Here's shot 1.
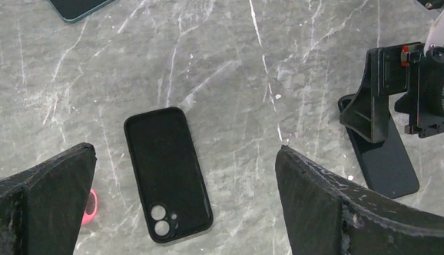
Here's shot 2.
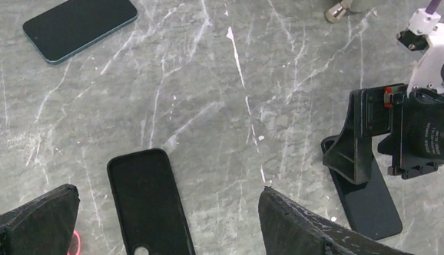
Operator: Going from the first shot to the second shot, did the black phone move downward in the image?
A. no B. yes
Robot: B
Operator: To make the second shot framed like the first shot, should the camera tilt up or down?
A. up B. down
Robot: B
